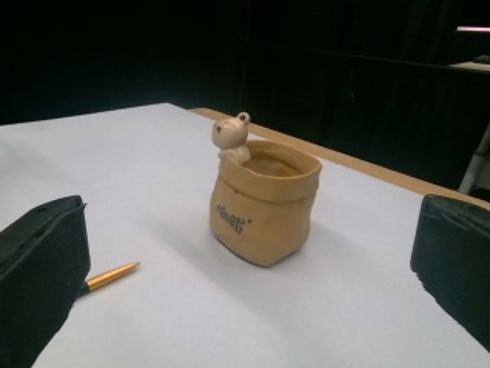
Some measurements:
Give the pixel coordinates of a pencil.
(110, 276)
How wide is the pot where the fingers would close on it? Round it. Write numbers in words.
Eight centimetres.
